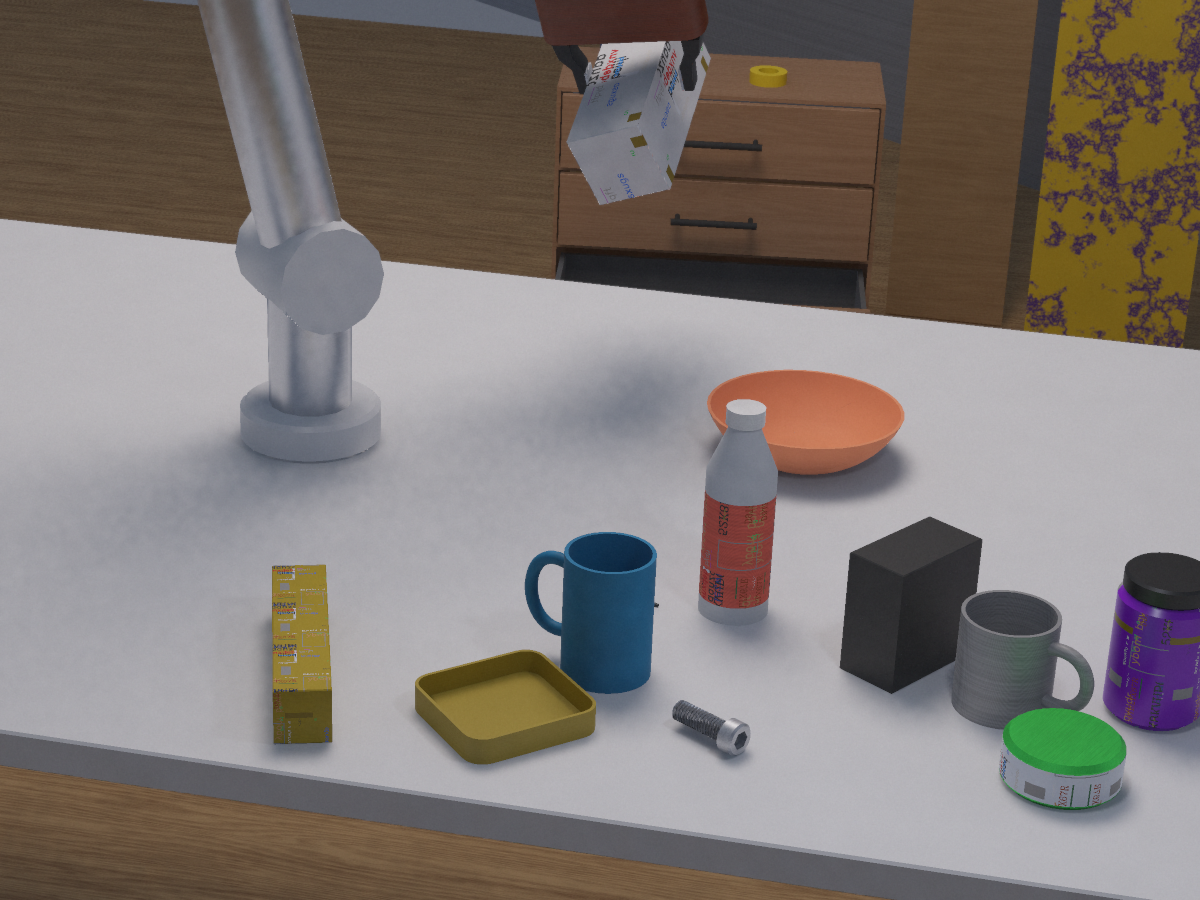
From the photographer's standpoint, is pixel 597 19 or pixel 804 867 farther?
pixel 597 19

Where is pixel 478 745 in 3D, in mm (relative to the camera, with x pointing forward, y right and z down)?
(1699, -84, 204)

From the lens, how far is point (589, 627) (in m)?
1.780

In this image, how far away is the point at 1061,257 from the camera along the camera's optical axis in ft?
11.924

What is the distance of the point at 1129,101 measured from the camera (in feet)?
11.550

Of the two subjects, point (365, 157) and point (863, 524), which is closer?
point (863, 524)

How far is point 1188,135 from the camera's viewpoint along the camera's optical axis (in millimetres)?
3523

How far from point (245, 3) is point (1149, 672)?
87.6cm

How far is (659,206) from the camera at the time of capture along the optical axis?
388.4 cm

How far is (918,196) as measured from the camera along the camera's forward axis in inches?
183.80

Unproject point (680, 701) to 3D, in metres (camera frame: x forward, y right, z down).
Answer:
(1.755, 0.057, 0.180)

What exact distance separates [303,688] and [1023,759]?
49.8 centimetres

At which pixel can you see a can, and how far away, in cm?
(1062, 759), 167.3 cm

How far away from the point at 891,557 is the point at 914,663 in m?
0.085

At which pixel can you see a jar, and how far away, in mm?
[1156,643], 1746 mm

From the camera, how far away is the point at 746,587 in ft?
6.196

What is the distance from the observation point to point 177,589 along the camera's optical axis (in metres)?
1.922

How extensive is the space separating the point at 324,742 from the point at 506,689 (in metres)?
0.147
